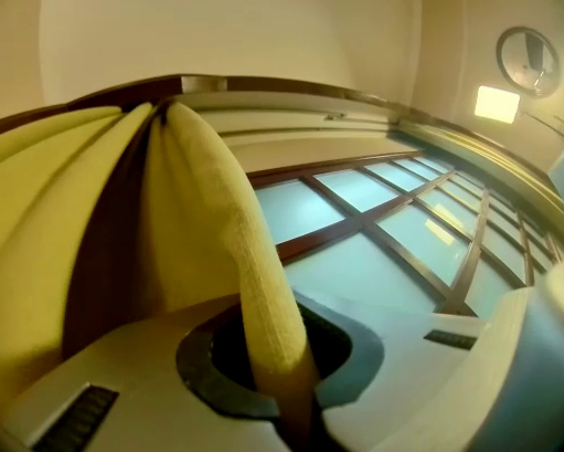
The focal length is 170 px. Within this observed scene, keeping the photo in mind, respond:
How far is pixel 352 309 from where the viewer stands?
24.0 cm

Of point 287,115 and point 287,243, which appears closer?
point 287,243

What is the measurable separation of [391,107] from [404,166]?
24.09 inches

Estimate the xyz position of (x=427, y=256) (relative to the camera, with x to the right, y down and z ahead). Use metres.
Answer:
(0.324, 0.079, 0.307)

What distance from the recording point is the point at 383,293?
26.0 cm

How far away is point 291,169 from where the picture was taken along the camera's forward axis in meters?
0.577

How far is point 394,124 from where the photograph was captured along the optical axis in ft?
4.054

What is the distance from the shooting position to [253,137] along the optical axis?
794 millimetres

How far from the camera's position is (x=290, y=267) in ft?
0.969

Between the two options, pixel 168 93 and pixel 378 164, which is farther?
pixel 378 164

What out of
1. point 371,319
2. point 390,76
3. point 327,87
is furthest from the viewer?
point 390,76

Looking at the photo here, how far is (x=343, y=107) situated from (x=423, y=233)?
3.023 ft

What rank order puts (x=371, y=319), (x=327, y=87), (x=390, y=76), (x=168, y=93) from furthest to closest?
(x=390, y=76) → (x=327, y=87) → (x=168, y=93) → (x=371, y=319)

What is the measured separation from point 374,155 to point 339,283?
0.821m

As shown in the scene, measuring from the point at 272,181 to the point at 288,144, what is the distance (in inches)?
16.92

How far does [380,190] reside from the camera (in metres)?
0.519

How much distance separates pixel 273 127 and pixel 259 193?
1.847 feet

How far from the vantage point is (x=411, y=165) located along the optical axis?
0.755 metres

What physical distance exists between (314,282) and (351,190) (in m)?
0.353

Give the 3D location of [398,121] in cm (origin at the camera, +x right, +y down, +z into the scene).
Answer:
(115.1, -97.8, 122.3)

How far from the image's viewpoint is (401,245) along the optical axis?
332mm

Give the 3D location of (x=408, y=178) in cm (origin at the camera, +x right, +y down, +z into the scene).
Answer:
(56.0, -19.3, 61.0)

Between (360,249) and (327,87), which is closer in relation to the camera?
(360,249)
